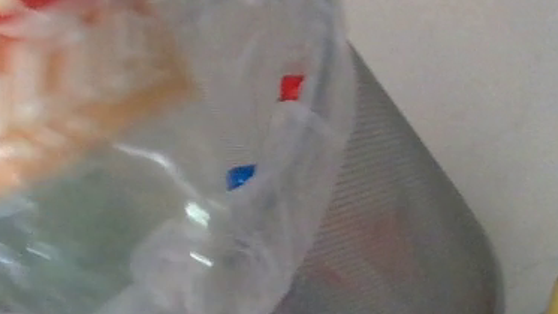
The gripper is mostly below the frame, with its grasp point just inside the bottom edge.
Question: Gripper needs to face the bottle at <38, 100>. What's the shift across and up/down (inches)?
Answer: 1.6 in to the left and 0.8 in up to line up with the bottle at <38, 100>.

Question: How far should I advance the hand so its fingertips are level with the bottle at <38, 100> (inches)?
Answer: 1.2 in forward.

